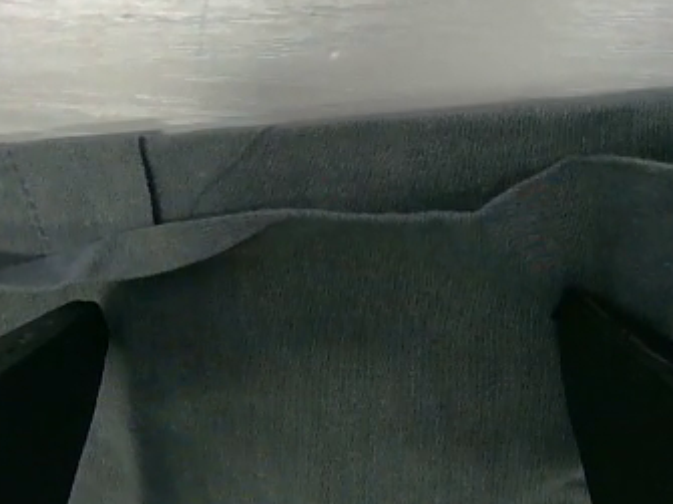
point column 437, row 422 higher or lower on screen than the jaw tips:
lower
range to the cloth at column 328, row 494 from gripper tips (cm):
4
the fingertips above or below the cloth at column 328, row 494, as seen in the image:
above
